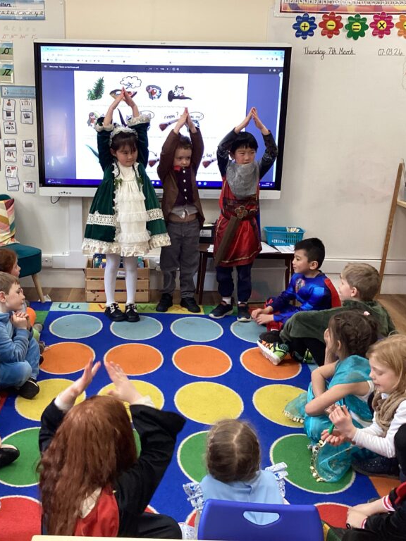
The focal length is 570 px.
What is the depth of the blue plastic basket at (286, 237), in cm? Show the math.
Opposite edges: (263, 236), (304, 236)
True size ≈ 30.3 cm
Size in pixels = 304 − 263 = 41 px
Distance from the camera = focal length × true size / size in pixels = 570 × 30.3 / 41 = 421.2 cm
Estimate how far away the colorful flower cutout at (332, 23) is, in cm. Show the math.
Opposite edges: (330, 12), (330, 38)
True size ≈ 17.8 cm
Size in pixels = 38 − 12 = 26 px
Distance from the camera = focal length × true size / size in pixels = 570 × 17.8 / 26 = 390.2 cm
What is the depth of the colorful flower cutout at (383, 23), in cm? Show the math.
Opposite edges: (381, 12), (381, 38)
True size ≈ 17.7 cm
Size in pixels = 38 − 12 = 26 px
Distance from the camera = focal length × true size / size in pixels = 570 × 17.7 / 26 = 388.0 cm
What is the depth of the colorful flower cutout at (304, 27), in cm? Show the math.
Opposite edges: (304, 13), (304, 39)
True size ≈ 18.4 cm
Size in pixels = 39 − 13 = 26 px
Distance from the camera = focal length × true size / size in pixels = 570 × 18.4 / 26 = 403.4 cm
